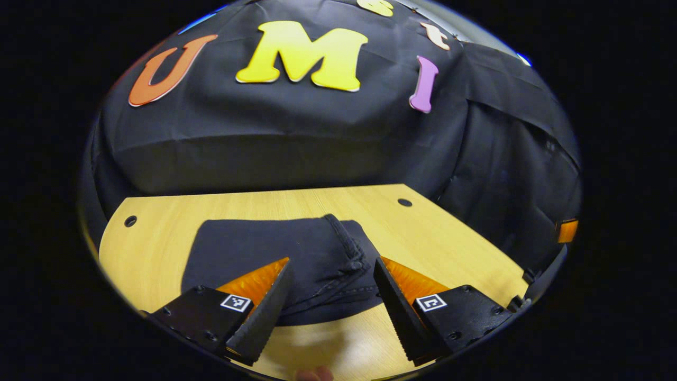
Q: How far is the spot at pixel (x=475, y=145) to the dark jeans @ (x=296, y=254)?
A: 89.4 centimeters
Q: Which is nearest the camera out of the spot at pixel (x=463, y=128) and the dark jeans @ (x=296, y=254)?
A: the dark jeans @ (x=296, y=254)
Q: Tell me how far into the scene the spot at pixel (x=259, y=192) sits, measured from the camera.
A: 41.8 centimeters
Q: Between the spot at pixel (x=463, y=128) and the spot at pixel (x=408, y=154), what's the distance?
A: 40.3 centimeters
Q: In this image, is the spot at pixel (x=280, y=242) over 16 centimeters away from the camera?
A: yes
